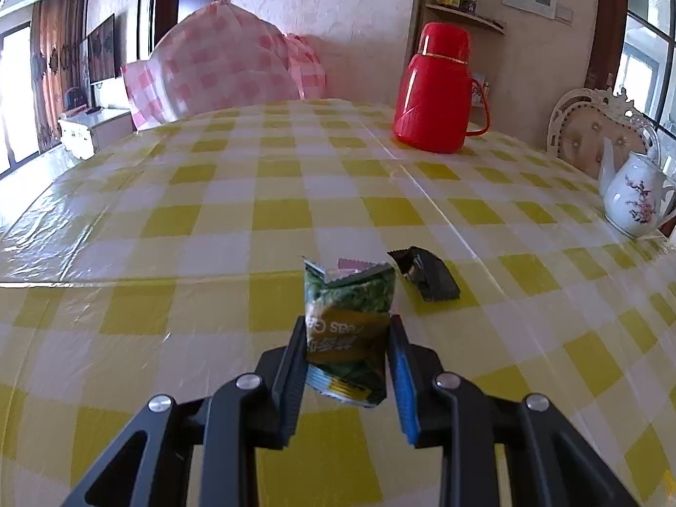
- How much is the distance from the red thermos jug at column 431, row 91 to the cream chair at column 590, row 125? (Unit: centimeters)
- About 99.4 centimeters apart.
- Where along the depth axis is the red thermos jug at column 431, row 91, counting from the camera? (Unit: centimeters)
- Approximately 44.0 centimeters.
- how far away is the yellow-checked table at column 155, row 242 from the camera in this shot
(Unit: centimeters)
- Looks like 22.9 centimeters.
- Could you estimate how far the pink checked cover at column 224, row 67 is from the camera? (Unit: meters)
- Estimated at 0.825 meters.
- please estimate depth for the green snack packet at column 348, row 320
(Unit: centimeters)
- I'd say 11.1 centimeters.
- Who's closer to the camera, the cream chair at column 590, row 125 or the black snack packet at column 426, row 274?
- The nearer one is the black snack packet.
